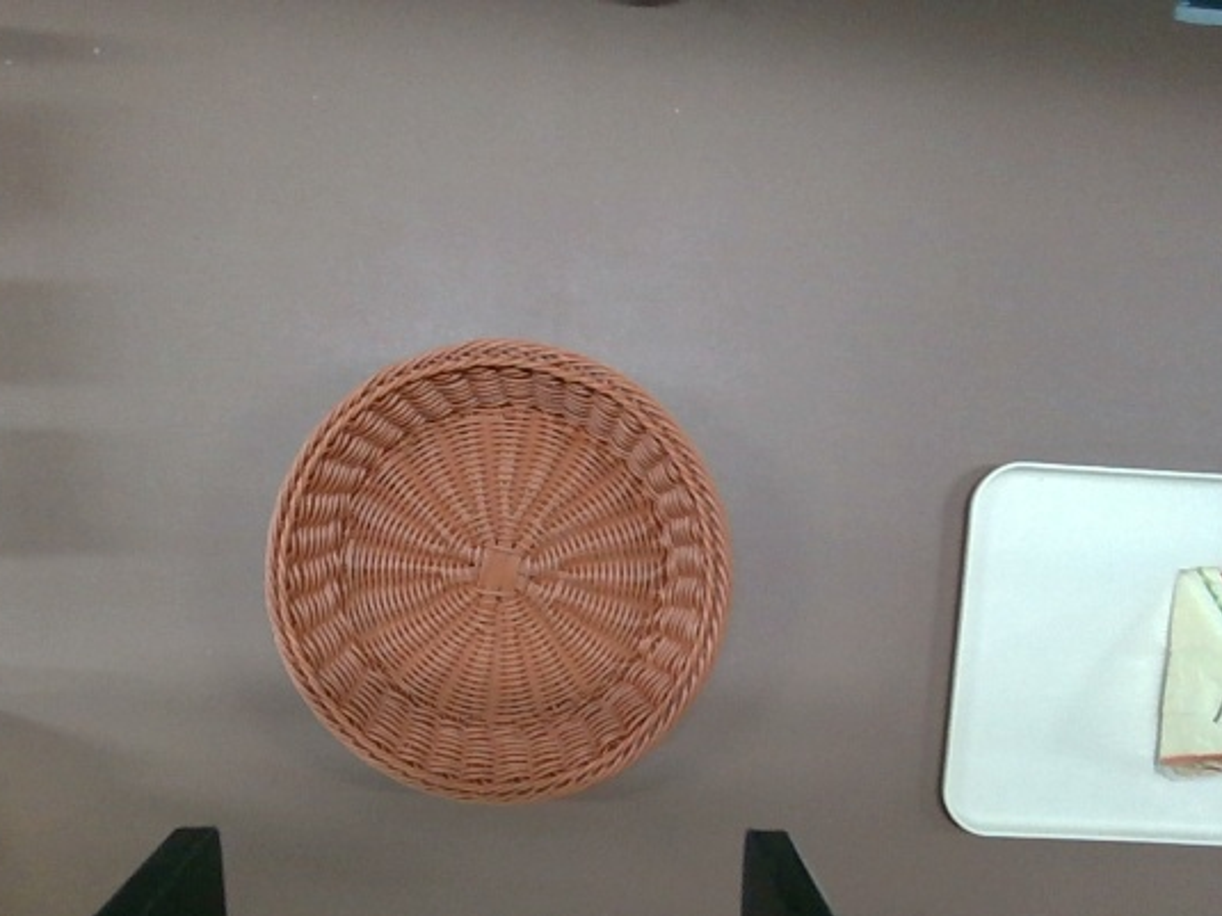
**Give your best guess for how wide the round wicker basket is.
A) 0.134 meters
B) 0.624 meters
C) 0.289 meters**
C

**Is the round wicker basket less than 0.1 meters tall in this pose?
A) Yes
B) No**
A

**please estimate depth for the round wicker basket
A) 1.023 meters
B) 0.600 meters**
B

